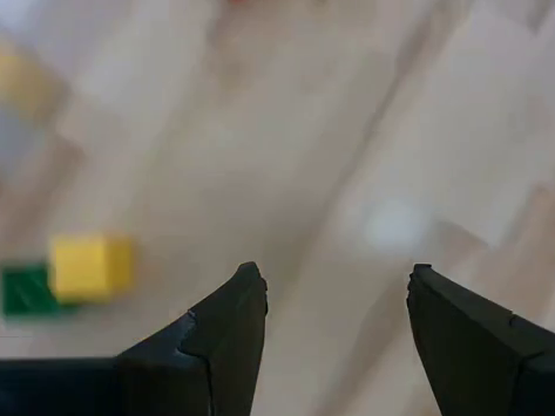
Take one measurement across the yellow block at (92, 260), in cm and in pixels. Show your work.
Actual span ≈ 3.4 cm
Edges: (92, 236), (92, 300)
Span in the image = 300 - 236 = 64 px
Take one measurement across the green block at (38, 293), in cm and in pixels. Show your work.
Actual span ≈ 2.8 cm
Edges: (37, 263), (39, 315)
Span in the image = √((39 - 37)² + (315 - 263)²) = 52 px
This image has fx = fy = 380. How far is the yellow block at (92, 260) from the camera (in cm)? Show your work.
Distance = focal length · actual span / span in the image = 380 · 3.4 / 64 = 20.2 cm
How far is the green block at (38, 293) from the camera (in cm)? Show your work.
Distance = focal length · actual span / span in the image = 380 · 2.8 / 52 = 20.5 cm
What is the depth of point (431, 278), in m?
0.098
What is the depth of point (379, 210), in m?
0.227
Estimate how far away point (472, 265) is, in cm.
22.5
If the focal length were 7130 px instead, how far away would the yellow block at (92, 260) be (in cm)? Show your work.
Distance = focal length · actual span / span in the image = 7130 · 3.4 / 64 = 378.8 cm
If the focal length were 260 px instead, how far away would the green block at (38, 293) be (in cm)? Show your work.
Distance = focal length · actual span / span in the image = 260 · 2.8 / 52 = 14.0 cm
